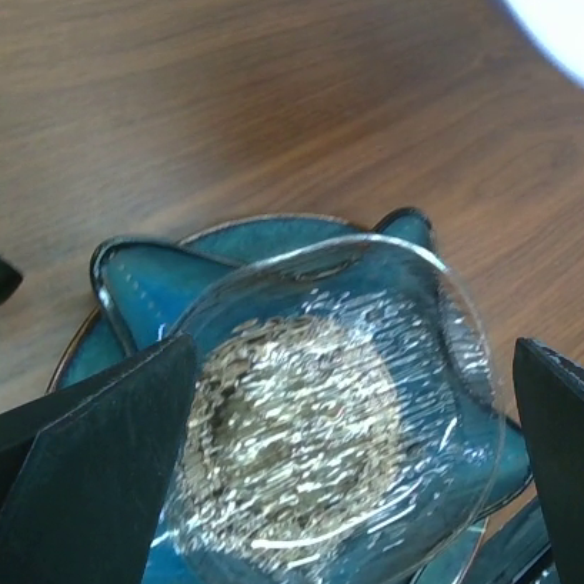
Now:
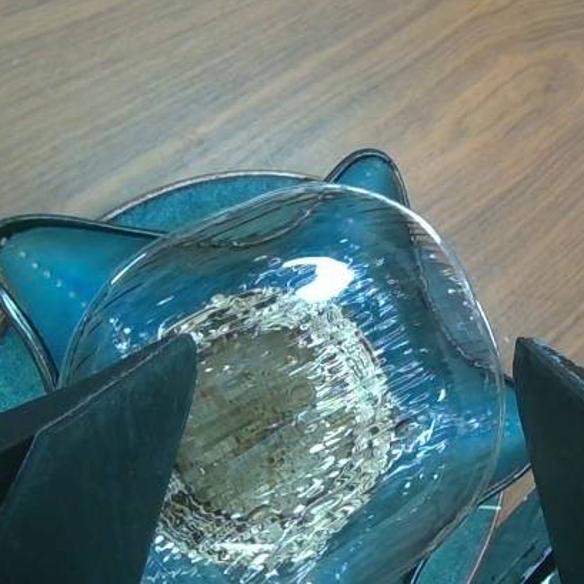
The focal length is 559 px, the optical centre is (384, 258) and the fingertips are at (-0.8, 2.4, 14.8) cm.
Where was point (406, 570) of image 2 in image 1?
[407, 574]
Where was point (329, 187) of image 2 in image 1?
[380, 239]
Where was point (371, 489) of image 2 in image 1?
[378, 503]
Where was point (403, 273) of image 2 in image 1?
[428, 317]
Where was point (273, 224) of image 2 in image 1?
[329, 264]
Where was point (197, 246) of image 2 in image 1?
[267, 277]
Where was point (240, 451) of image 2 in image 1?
[271, 458]
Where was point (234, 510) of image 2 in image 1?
[262, 509]
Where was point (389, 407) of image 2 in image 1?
[401, 432]
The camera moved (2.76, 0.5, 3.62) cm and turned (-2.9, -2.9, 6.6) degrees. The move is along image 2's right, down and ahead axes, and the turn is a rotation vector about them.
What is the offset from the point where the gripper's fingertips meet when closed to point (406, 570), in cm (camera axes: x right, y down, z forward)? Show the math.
In image 1: (407, 574)
Lens distortion: small
With the camera's turn undone = (407, 574) rotated by (2.9, 2.9, -6.6) degrees = (468, 533)
Parallax in x = 468 - 406 = 62 px
Pixels from centre = 468 - 384 = 84 px
Depth = (focal length · move right - pixels from centre · move ahead) / parallax = (559 · 2.76 - 84 · 3.62) / 62 = (1542.84 - 304.08) / 62 = 1238.76 / 62 = 20.0 cm
Right of the camera = (x - centre x) · depth / focal length = (406 - 384) · 20.0 / 559 = 0.8 cm
Down from the camera = (y - centre y) · depth / focal length = (570 - 258) · 20.0 / 559 = 11.2 cm
Offset = (right, down, depth) - fingertips = (0.8, 11.2, 20.0) - (-0.8, 2.4, 14.8) = (1.6, 8.8, 5.2) cm
Would closing now pinch that exact spot? no
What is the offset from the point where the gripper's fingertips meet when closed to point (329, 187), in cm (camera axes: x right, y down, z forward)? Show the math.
In image 1: (380, 239)
Lens distortion: small
With the camera's turn undone = (380, 239) rotated by (2.9, 2.9, -6.6) degrees = (404, 210)
Parallax in x = 404 - 329 = 75 px
Pixels from centre = 404 - 384 = 20 px
Depth = (focal length · move right - pixels from centre · move ahead) / parallax = (559 · 2.76 - 20 · 3.62) / 75 = (1542.84 - 72.4) / 75 = 1470.44 / 75 = 19.6 cm
Right of the camera = (x - centre x) · depth / focal length = (329 - 384) · 19.6 / 559 = -1.9 cm
Down from the camera = (y - centre y) · depth / focal length = (187 - 258) · 19.6 / 559 = -2.5 cm
Offset = (right, down, depth) - fingertips = (-1.9, -2.5, 19.6) - (-0.8, 2.4, 14.8) = (-1.1, -4.9, 4.8) cm
Would closing now pinch that exact spot? no
